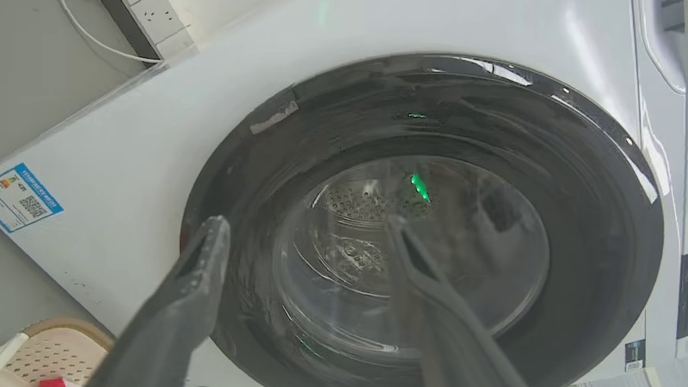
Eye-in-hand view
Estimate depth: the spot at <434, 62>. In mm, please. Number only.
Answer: 301
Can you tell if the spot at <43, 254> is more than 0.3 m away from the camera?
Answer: Yep.
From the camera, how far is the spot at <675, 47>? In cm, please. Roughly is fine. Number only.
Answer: 34
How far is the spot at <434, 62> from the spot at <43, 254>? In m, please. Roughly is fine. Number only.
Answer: 0.55
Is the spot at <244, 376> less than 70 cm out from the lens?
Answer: Yep.
